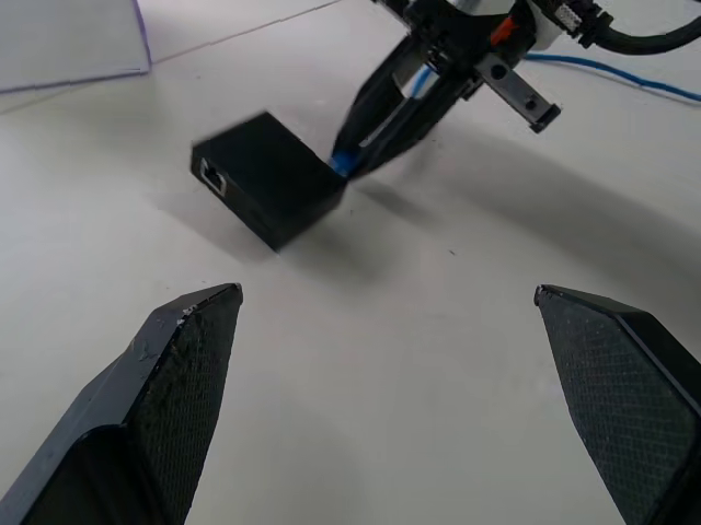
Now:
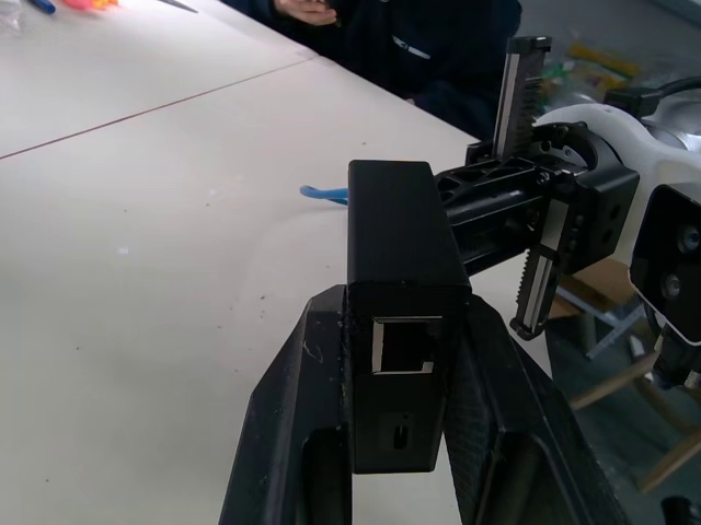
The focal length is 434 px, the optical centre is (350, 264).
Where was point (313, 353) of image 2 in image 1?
on the gripper
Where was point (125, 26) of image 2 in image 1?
out of view
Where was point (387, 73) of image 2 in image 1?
out of view
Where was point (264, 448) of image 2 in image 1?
on the gripper
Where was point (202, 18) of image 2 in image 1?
out of view
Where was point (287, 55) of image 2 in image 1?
out of view
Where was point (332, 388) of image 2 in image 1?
on the gripper
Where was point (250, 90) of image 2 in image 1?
out of view
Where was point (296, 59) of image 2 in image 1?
out of view
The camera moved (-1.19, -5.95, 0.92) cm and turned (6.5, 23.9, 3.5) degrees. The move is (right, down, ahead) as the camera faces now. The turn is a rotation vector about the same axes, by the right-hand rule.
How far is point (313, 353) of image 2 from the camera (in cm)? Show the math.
Match in image 1: it moves with the camera, so can't triangulate
Depth ≈ 7.0 cm
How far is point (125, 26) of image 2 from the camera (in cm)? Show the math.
Match in image 1: out of view, so can't triangulate
Depth ≈ 48.0 cm
